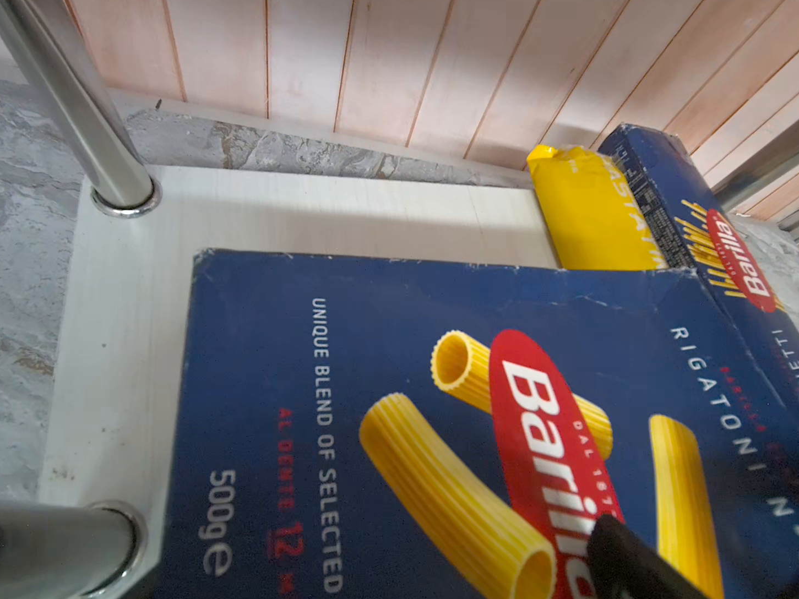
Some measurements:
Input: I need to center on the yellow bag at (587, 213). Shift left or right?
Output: Right.
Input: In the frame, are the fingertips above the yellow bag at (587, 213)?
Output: No.
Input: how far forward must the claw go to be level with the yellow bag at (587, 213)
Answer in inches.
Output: About 8 in.
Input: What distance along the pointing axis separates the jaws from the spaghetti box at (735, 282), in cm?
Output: About 18 cm.
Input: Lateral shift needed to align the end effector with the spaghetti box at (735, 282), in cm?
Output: 24 cm right.
